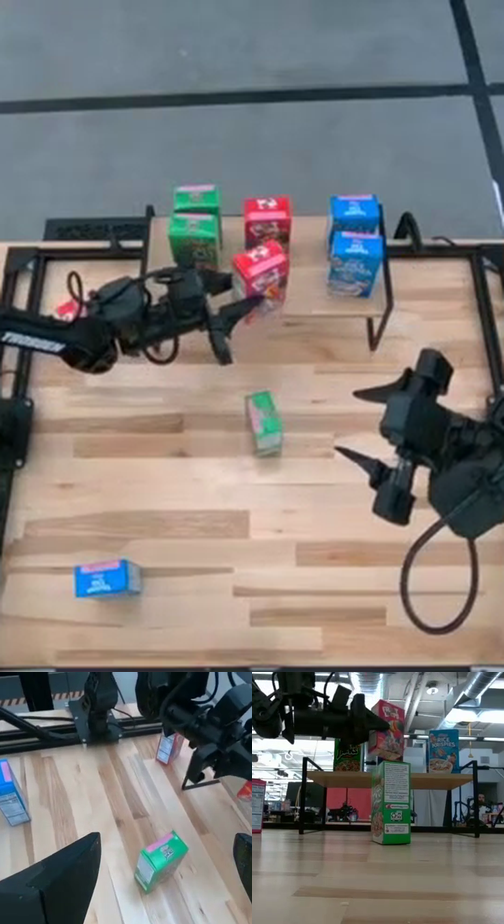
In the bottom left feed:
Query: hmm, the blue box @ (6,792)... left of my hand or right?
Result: left
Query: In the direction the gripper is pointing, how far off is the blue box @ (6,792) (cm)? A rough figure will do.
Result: 31
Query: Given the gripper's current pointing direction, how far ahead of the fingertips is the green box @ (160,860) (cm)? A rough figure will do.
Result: 22
